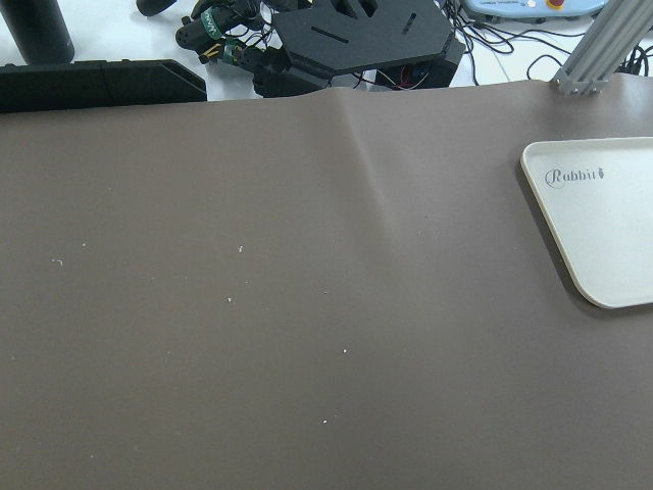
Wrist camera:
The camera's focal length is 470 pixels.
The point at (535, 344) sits 47 cm from the camera.
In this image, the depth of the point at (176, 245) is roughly 46 cm.
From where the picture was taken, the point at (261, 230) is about 49 cm away.
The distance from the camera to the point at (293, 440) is 39 cm.
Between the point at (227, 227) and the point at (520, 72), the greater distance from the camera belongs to the point at (520, 72).
